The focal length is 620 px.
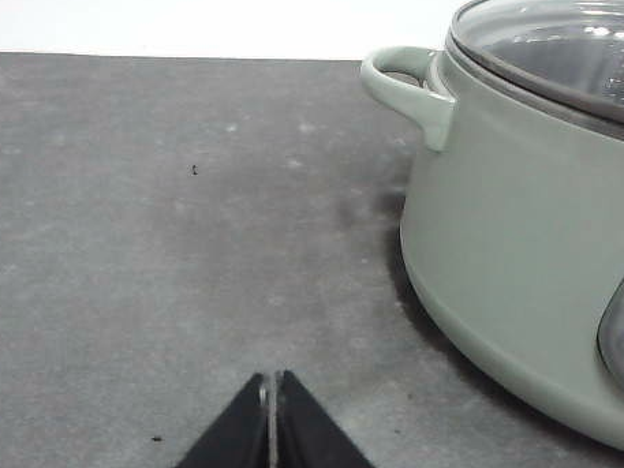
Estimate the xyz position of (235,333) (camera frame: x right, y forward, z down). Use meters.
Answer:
(-0.039, 0.315, 0.051)

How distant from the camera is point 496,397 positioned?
11.41 inches

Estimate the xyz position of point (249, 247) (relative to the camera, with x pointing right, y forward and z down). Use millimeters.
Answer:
(-39, 383, 9)

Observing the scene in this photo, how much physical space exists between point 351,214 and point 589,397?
0.703ft

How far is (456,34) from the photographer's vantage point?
0.280 meters

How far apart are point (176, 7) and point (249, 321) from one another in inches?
19.12

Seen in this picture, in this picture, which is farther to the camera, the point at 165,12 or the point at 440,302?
the point at 165,12

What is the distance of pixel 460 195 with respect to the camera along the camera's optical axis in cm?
26.5

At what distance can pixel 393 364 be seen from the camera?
30.3 centimetres

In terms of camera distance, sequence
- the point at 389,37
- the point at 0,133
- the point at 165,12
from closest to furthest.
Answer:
the point at 0,133, the point at 165,12, the point at 389,37

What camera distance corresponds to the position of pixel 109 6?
26.61 inches

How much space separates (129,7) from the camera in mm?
680

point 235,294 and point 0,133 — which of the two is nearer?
point 235,294

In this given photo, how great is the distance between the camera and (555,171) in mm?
221

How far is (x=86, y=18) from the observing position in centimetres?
67.8

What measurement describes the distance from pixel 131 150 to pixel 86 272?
16.8 centimetres

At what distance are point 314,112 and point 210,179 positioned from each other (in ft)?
0.552
